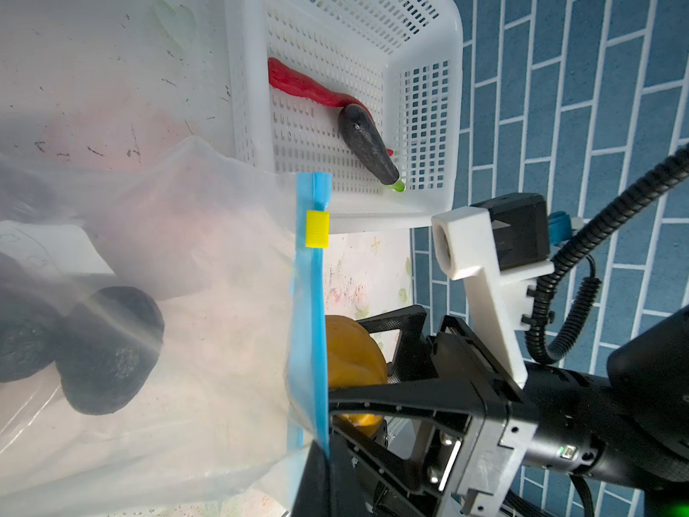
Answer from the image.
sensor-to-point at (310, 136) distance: 37.7 centimetres
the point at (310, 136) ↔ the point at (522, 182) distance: 37.6 centimetres
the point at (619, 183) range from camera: 44.9 centimetres
